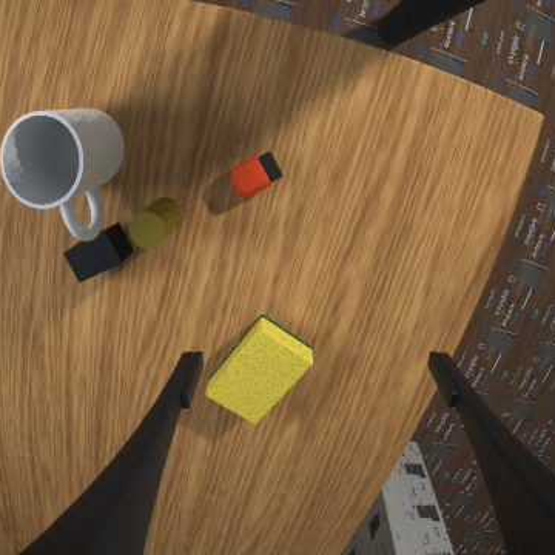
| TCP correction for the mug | left 21.4cm, up 4.9cm |
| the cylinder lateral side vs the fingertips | left |
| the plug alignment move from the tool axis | left 3.7cm, up 3.3cm |
